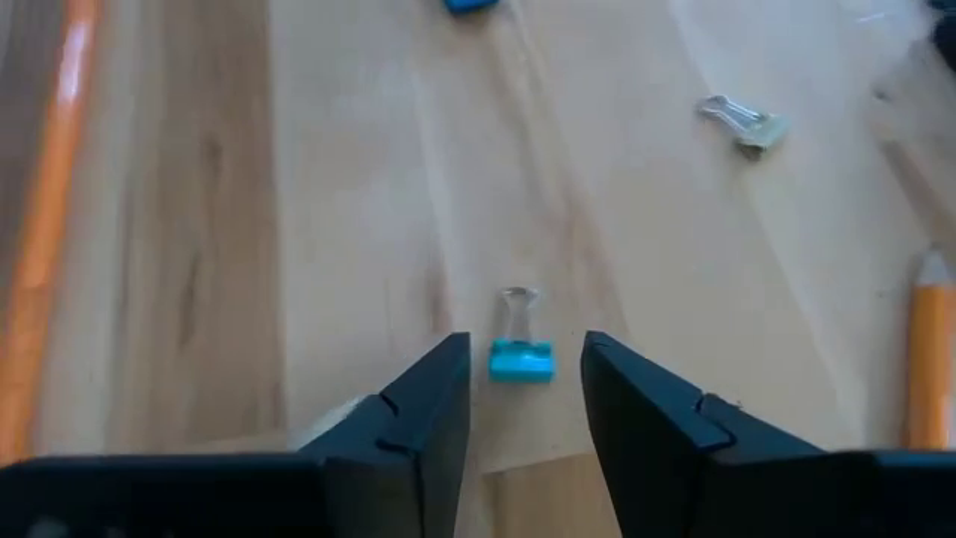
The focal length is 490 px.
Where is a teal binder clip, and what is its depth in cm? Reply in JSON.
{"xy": [519, 357], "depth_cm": 12.0}
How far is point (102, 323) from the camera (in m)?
0.127
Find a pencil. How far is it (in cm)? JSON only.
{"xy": [928, 401], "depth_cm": 11.8}
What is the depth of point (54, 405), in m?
0.120
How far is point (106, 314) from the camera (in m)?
0.128
